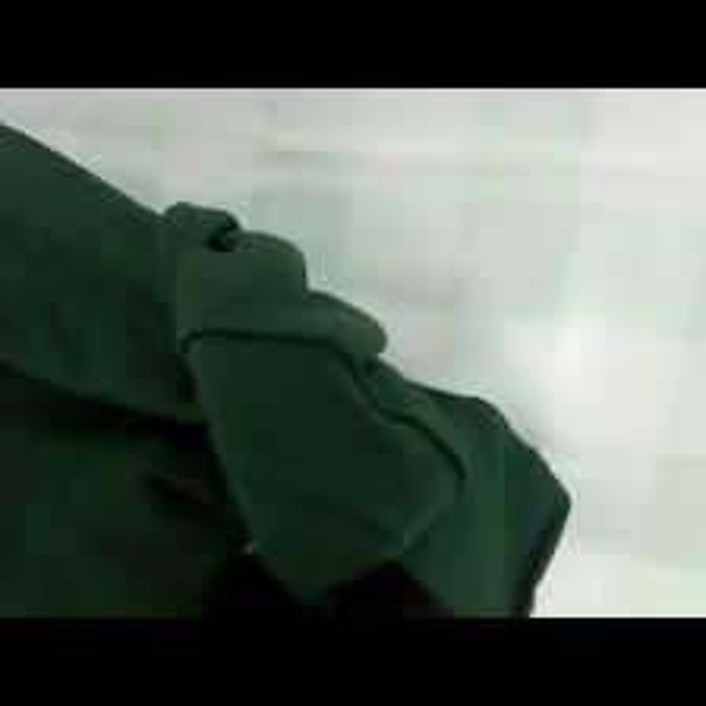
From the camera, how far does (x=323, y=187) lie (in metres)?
0.266

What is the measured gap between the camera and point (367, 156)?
0.258 m

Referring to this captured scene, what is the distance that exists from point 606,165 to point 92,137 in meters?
0.192

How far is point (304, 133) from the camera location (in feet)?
0.863

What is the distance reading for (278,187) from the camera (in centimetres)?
27.1

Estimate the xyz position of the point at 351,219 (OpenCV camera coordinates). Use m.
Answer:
(0.017, -0.064, 0.266)

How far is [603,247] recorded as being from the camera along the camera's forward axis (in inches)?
9.47

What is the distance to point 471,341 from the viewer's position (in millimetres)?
261

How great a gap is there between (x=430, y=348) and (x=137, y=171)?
135mm

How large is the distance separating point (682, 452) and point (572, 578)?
0.060 metres

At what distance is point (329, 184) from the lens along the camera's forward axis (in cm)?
26.5

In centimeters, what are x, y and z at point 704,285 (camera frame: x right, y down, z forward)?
(12.8, -3.4, 23.3)

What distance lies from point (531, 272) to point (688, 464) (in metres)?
0.084

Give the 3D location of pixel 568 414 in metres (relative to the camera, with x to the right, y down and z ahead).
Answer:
(0.092, 0.008, 0.255)

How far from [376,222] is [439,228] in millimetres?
23

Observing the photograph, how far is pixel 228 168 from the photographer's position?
0.901 feet

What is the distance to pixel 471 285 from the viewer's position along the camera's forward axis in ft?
0.843
